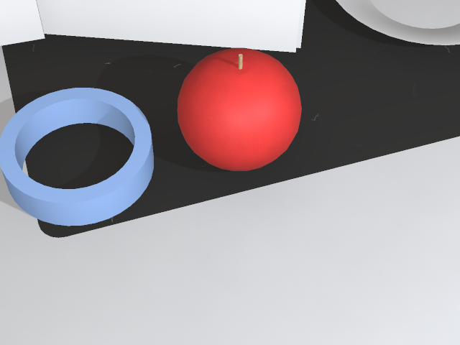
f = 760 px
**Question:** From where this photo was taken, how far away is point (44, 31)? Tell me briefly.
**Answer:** Maybe 585 millimetres.

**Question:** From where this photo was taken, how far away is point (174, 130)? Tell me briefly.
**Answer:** Maybe 526 millimetres.

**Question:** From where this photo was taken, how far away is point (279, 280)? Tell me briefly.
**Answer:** Maybe 454 millimetres.

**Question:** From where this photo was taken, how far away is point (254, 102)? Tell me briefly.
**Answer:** Maybe 451 millimetres.

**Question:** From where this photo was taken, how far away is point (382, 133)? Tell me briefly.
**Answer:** Maybe 527 millimetres.

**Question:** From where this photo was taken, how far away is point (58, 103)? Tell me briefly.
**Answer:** Maybe 510 millimetres.

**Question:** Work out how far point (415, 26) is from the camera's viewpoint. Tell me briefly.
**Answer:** 590 millimetres.

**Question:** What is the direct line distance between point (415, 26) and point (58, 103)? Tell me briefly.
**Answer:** Somewhere around 278 millimetres.

